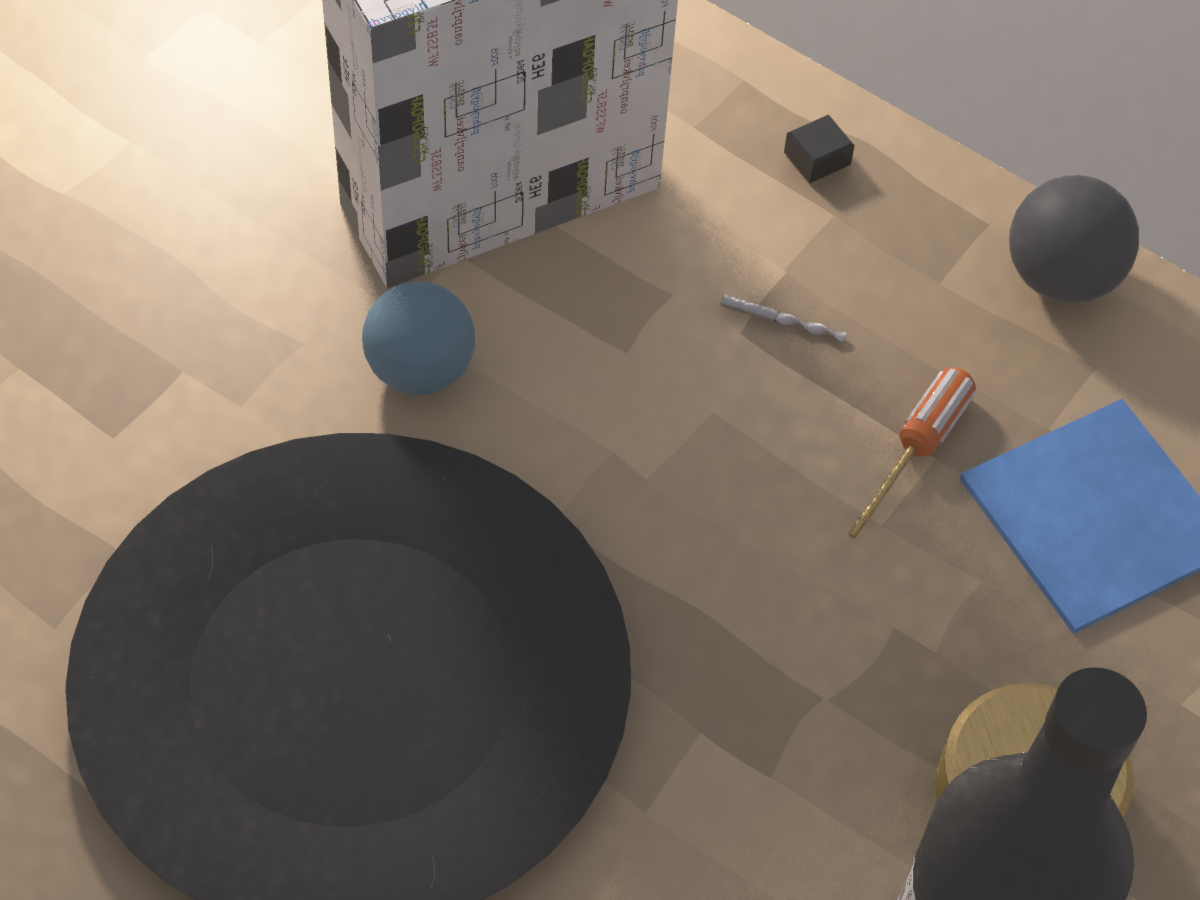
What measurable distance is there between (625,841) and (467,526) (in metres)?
0.176

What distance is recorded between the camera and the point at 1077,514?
1132 millimetres

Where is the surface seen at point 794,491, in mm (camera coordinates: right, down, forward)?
(97, 21, 1139)

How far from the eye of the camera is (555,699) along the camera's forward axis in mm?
1059

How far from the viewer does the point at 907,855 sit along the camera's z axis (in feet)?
3.395

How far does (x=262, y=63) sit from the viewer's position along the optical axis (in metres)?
1.279

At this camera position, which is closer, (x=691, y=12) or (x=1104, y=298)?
(x=1104, y=298)

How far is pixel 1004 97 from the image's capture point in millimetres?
1586

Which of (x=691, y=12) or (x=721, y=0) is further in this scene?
(x=721, y=0)

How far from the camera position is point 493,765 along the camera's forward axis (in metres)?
1.045

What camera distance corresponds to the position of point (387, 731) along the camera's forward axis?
1054 millimetres

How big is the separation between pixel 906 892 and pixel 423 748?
263mm

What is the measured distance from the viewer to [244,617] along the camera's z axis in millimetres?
1083

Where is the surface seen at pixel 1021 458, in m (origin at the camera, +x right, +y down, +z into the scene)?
(0.212, 0.004, 1.148)

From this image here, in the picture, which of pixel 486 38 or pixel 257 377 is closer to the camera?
pixel 486 38

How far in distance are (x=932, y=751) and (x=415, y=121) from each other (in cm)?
38.7

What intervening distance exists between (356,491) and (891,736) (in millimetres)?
284
